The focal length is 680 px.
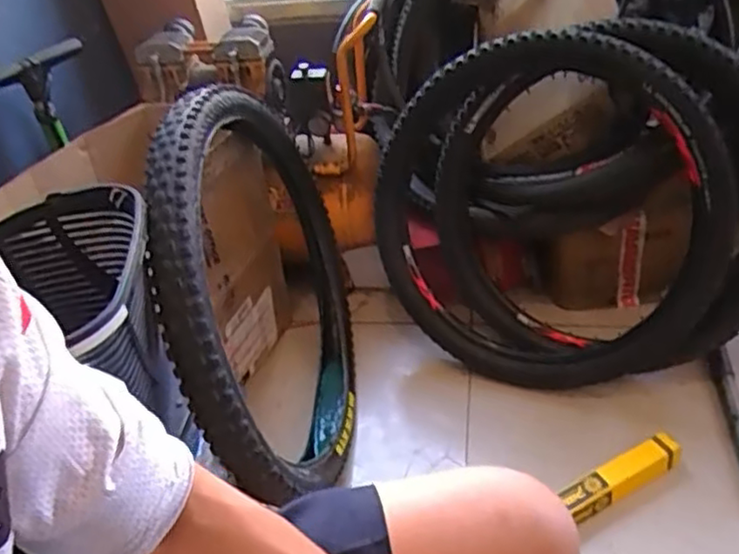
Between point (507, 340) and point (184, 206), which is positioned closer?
point (184, 206)

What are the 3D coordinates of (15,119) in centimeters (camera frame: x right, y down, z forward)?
(-62.6, -27.8, 123.8)

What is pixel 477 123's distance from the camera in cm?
136.1

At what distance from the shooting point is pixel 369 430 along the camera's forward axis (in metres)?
1.351

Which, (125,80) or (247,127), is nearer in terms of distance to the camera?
(247,127)

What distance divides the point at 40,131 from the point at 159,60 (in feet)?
0.895

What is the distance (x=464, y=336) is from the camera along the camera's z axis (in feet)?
4.484

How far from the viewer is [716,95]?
1145 mm

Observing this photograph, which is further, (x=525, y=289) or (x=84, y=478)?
(x=525, y=289)

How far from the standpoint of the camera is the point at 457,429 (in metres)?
1.324

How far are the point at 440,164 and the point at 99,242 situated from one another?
27.85 inches

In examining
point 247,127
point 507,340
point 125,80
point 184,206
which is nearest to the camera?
point 184,206

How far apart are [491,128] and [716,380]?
64.7 cm

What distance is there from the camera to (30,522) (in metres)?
0.323

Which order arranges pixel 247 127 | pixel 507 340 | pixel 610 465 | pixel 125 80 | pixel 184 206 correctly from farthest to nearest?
pixel 125 80 → pixel 507 340 → pixel 247 127 → pixel 610 465 → pixel 184 206

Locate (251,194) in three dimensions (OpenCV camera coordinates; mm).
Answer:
(-222, -155, 1300)

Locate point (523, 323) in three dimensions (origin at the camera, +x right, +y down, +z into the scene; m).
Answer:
(0.312, 0.094, 1.371)

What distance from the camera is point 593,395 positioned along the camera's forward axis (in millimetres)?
1307

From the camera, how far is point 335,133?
1454mm

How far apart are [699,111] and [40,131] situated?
115.1 centimetres

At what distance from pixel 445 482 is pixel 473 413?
825 millimetres

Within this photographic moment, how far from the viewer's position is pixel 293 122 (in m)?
1.471

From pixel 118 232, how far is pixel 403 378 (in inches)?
27.46
